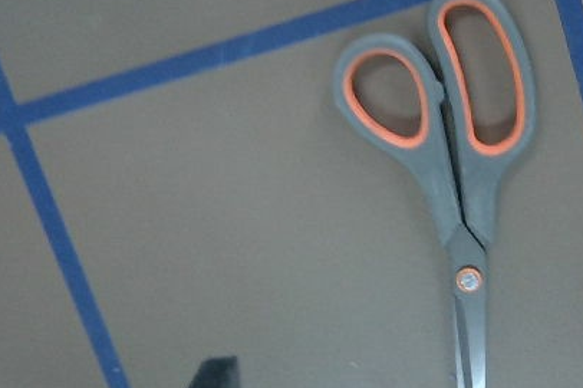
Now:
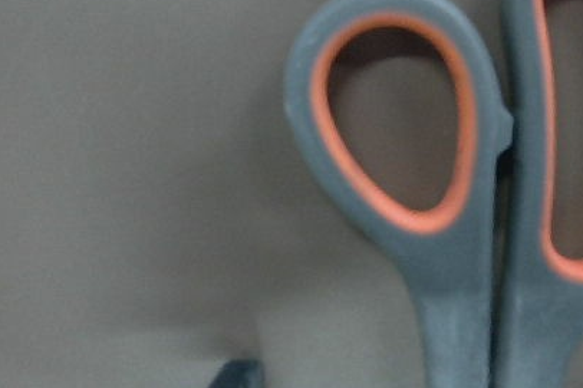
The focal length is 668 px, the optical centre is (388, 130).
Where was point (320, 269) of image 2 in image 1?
[371, 174]
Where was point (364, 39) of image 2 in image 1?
[364, 63]
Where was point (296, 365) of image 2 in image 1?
[370, 221]
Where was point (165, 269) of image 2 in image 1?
[300, 188]
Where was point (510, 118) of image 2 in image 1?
[441, 85]
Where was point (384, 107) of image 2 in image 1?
[382, 91]
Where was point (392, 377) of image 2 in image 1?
[418, 218]
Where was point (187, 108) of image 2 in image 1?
[291, 112]
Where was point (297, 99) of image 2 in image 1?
[341, 97]
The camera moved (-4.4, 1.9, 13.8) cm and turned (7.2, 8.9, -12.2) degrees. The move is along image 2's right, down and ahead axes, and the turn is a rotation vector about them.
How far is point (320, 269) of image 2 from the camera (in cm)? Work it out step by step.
In image 1: (371, 174)
Lens distortion: small
Corrected for the turn = (371, 174) rotated by (-7.2, -8.9, 12.2) degrees = (247, 244)
Shift in x = 247 - 320 = -73 px
Pixels from centre = 247 - 388 = -141 px
Depth = (focal length · move right - pixels from centre · move ahead) / shift = (668 · (-4.4) - (-141) · 13.8) / (-73) = (-2939.2 - (-1945.8)) / (-73) = -993.4 / (-73) = 13.6 cm
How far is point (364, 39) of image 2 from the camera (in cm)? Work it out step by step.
In image 1: (364, 63)
Lens distortion: small
Corrected for the turn = (364, 63) rotated by (-7.2, -8.9, 12.2) degrees = (266, 132)
Shift in x = 266 - 364 = -98 px
Pixels from centre = 266 - 388 = -122 px
Depth = (focal length · move right - pixels from centre · move ahead) / shift = (668 · (-4.4) - (-122) · 13.8) / (-98) = (-2939.2 - (-1683.6)) / (-98) = -1255.6 / (-98) = 12.8 cm
